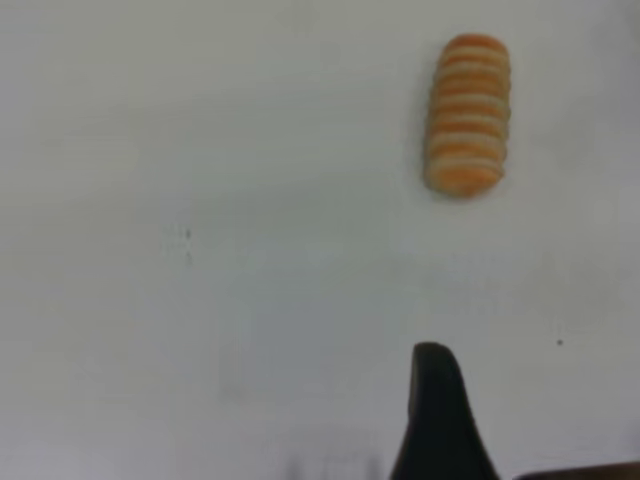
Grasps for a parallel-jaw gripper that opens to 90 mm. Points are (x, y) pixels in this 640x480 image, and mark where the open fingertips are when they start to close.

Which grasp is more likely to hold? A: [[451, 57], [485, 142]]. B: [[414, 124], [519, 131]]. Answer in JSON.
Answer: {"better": "B", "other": "too_narrow"}

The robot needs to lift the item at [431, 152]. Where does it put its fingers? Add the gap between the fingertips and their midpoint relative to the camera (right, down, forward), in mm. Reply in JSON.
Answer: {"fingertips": [[414, 114], [519, 124]], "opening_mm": 86, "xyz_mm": [116, -107, 512]}

